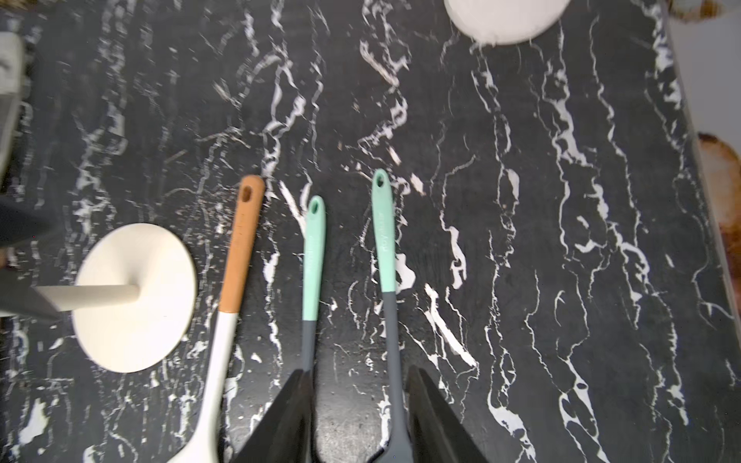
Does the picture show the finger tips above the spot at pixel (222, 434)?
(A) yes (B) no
(A)
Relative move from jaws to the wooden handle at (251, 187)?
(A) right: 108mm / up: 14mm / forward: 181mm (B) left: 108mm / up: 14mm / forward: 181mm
(B)
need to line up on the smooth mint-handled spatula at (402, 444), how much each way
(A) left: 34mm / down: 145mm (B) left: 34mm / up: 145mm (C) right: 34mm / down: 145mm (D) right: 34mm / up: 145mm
(C)
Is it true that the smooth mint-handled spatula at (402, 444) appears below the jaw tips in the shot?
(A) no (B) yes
(B)
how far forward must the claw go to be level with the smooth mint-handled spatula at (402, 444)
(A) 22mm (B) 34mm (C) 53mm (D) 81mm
(C)
